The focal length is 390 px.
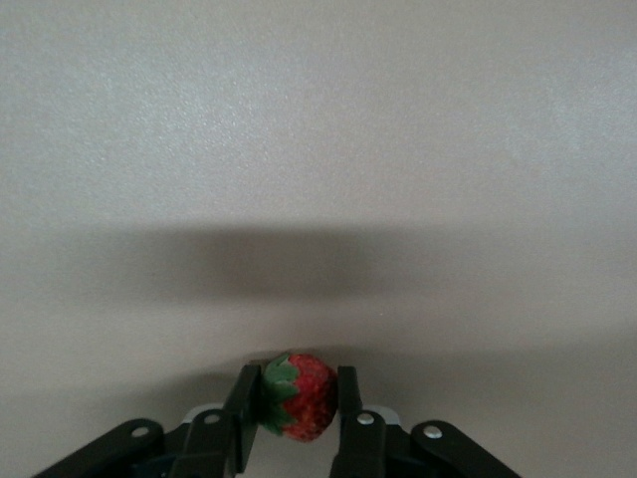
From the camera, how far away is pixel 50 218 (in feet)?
0.460

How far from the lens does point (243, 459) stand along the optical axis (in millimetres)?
127

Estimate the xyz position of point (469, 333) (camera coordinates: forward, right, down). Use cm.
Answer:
(17.7, 6.8, 4.1)

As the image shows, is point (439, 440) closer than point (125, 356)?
Yes

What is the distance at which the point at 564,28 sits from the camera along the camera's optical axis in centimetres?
16.7

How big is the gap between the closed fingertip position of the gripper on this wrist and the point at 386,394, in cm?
4.1

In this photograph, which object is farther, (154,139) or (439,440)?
(154,139)

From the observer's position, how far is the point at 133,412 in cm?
15.4

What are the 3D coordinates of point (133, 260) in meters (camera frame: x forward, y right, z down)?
(0.147, -0.072, 0.007)

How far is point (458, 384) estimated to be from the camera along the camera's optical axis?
18.0 centimetres

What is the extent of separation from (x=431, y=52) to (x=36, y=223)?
16.7 cm

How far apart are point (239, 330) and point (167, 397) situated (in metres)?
0.040

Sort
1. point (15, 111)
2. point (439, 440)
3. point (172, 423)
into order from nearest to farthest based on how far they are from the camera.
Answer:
1. point (439, 440)
2. point (15, 111)
3. point (172, 423)

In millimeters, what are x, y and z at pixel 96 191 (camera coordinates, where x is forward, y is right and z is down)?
(142, -84, -19)

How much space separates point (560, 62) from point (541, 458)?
19.1 centimetres

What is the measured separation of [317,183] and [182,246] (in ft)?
0.192

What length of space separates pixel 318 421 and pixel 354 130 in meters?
0.114

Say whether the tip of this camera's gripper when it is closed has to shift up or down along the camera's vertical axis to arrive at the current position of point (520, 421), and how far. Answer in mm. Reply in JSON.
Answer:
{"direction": "down", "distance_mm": 26}

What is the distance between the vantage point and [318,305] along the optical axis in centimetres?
16.3

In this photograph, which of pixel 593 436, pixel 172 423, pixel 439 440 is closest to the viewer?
pixel 439 440

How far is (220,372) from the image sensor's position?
0.520 ft

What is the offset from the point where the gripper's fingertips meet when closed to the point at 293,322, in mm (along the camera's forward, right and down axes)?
(-3, -2, -29)

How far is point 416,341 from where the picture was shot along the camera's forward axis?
0.173 metres

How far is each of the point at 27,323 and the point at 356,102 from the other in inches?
5.99

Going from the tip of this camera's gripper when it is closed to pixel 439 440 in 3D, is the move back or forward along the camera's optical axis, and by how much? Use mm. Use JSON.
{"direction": "back", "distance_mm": 59}

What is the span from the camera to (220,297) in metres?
0.155
